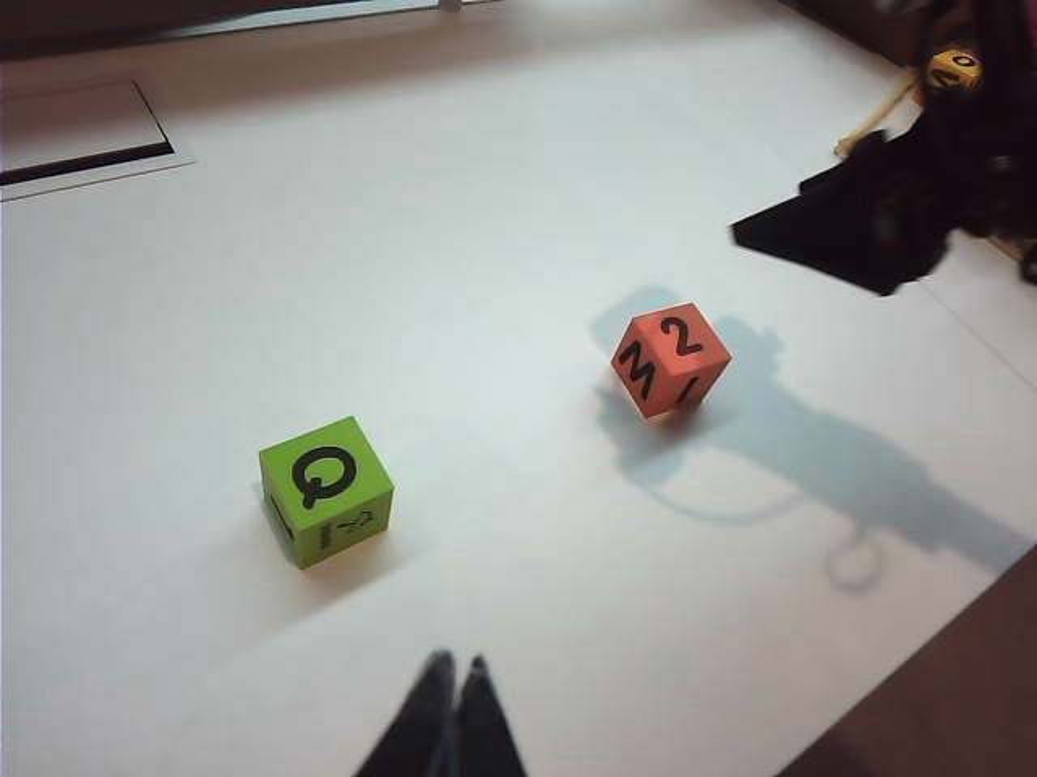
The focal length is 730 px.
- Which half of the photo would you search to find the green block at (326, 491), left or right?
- Left.
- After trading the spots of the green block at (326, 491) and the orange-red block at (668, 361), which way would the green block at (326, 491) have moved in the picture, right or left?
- Right.
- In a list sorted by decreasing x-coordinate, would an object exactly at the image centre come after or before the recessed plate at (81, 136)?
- Before.
